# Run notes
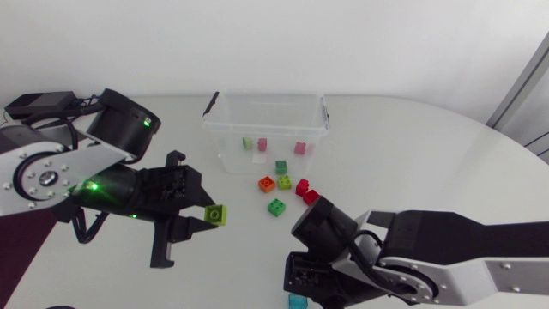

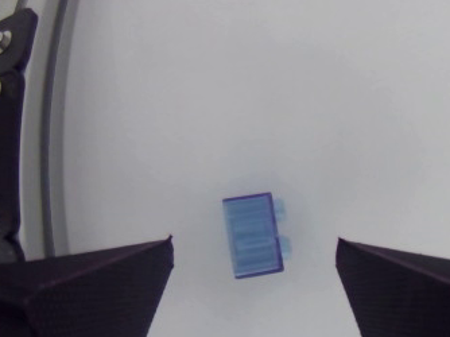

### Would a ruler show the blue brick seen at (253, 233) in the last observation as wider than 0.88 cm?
yes

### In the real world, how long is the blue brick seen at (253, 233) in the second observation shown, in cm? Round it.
3 cm

